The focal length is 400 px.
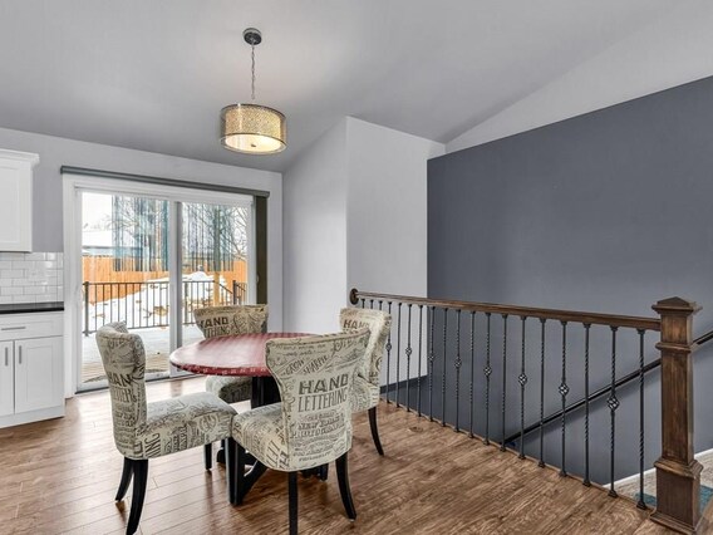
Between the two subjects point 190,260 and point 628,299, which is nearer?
point 628,299

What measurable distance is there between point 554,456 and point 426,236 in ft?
8.46

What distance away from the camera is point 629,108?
3.25m

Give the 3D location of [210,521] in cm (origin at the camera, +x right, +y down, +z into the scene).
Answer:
(-69, 120, 190)

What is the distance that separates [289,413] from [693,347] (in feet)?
5.85

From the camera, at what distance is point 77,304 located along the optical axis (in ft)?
12.5

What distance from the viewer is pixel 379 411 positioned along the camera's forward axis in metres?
3.37

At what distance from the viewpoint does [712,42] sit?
9.77ft

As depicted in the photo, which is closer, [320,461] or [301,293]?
[320,461]

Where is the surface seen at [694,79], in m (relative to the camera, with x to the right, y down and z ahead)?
(2.59, -1.44, 3.04)

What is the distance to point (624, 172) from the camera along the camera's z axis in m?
3.27

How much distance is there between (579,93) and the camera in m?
3.70

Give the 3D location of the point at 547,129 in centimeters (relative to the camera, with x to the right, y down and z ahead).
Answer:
(179, -129, 374)

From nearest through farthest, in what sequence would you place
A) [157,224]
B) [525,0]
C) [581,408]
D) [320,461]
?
[320,461], [525,0], [581,408], [157,224]

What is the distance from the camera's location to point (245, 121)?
2.33 meters

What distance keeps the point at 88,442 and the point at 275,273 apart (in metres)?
2.52

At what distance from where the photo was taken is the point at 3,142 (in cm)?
345

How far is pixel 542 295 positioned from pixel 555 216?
0.74m

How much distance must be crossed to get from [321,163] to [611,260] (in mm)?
2865

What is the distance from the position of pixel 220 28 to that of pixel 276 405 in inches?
96.4

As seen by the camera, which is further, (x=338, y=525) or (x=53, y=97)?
(x=53, y=97)

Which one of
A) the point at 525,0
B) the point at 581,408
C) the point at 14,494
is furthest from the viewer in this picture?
the point at 581,408

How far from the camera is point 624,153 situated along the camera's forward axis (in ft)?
10.7
